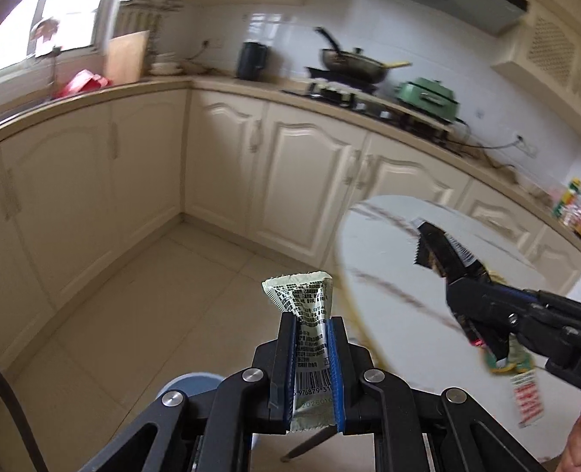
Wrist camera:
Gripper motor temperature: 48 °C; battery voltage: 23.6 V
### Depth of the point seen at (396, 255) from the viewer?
About 35.7 centimetres

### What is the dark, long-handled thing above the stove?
It is a pan.

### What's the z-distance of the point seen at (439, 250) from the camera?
About 15.4 centimetres

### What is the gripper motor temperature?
48 °C

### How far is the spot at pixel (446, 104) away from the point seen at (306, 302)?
About 102.9 centimetres

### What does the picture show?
A kitchen with cream cabinets, a cluttered countertop and a white table, seen past black gripper parts in the foreground.

